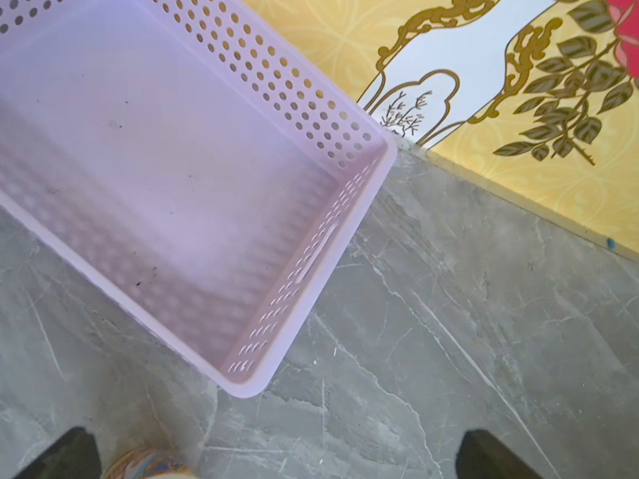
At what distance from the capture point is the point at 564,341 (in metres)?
0.499

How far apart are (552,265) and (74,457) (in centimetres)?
58.1

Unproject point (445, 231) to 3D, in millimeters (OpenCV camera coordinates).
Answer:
(145, -9, 475)

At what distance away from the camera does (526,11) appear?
375 millimetres

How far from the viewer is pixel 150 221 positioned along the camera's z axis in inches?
12.44

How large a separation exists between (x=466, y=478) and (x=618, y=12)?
42.7cm

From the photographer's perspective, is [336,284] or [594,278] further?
[594,278]

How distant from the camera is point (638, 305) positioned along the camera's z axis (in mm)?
594

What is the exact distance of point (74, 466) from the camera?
8.4cm

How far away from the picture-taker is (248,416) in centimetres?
30.3

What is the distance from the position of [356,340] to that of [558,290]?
31.2 centimetres

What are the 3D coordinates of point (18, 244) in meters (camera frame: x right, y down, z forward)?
(-0.231, 0.003, 0.264)

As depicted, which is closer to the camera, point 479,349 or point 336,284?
point 336,284

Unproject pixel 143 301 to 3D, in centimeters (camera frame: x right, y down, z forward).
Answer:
(-14.3, 4.7, 29.3)

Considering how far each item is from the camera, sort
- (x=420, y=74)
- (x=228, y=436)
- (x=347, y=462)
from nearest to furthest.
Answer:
1. (x=228, y=436)
2. (x=347, y=462)
3. (x=420, y=74)

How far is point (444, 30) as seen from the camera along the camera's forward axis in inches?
15.67

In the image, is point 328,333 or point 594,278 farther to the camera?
point 594,278

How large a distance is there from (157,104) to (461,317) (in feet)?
1.254

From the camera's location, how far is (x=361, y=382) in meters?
0.358

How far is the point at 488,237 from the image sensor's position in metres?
0.505

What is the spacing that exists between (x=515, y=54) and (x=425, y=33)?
0.093 meters

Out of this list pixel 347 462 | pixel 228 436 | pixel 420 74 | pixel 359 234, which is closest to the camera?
pixel 228 436

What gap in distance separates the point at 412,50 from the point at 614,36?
0.176 metres
